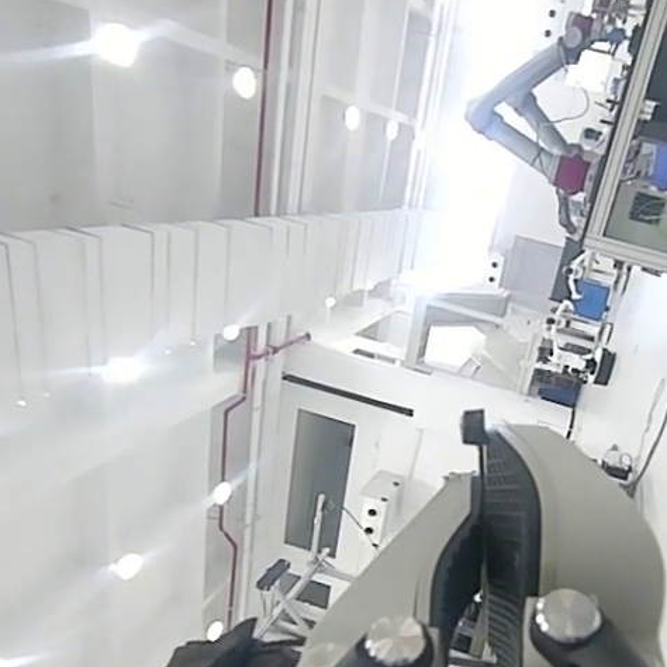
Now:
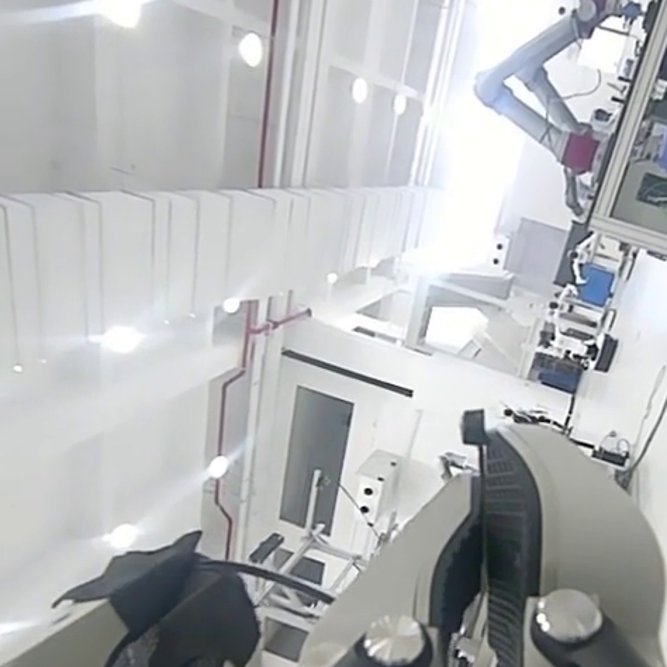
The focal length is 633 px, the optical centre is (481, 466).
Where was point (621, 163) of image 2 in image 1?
[612, 183]
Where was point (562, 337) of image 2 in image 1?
[560, 352]
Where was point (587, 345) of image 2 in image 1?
[585, 359]
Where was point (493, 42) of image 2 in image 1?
[481, 69]
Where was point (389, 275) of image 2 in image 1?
[386, 296]
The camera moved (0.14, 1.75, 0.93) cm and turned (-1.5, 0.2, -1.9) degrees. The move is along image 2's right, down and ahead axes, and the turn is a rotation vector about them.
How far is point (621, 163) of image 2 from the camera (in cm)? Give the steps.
Same point in image 1: (612, 183)
Lens distortion: small
Corrected for the turn = (612, 183) rotated by (1.5, -0.2, 1.9) degrees = (621, 168)
Shift in y = 168 - 163 = 5 px, too small to triangulate
Depth by eye ≈ 293.4 cm
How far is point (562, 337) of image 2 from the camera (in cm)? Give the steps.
Same point in image 1: (560, 352)
Lens distortion: small
Corrected for the turn = (560, 352) rotated by (1.5, -0.2, 1.9) degrees = (562, 338)
Shift in y = 338 - 337 = 1 px, too small to triangulate
Depth by eye ≈ 801.3 cm
